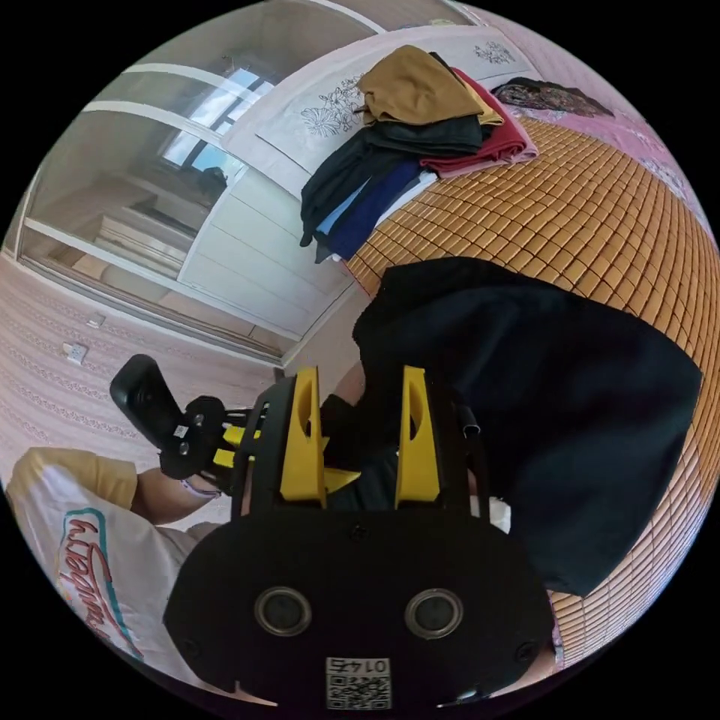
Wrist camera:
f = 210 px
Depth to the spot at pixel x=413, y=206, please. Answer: Approximately 14 inches.
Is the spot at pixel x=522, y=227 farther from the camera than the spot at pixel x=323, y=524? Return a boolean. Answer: True
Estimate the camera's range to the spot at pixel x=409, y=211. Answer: Approximately 14 inches.
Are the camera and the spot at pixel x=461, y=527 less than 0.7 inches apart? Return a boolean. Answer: False
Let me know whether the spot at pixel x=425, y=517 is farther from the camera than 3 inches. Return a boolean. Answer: False
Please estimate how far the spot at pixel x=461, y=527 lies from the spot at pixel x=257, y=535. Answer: Approximately 2 inches.
